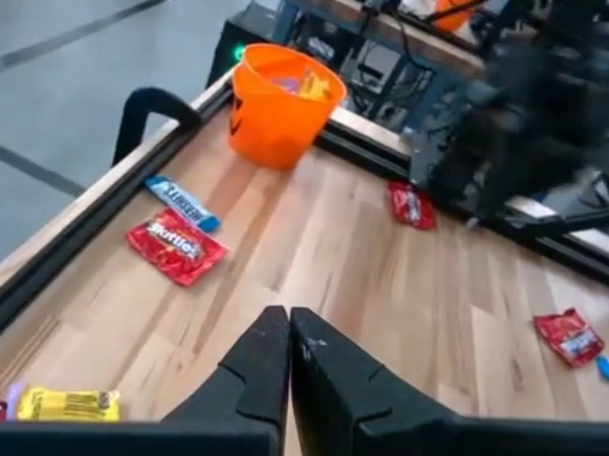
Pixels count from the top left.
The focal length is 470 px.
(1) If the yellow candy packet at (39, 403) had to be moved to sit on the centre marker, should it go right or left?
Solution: Right
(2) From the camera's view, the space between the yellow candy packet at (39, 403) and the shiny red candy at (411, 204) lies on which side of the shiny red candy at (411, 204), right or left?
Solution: Left
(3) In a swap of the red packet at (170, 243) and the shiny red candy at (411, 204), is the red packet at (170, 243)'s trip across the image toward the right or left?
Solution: Right
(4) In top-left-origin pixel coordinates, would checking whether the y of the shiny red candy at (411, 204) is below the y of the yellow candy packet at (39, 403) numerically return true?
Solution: Yes
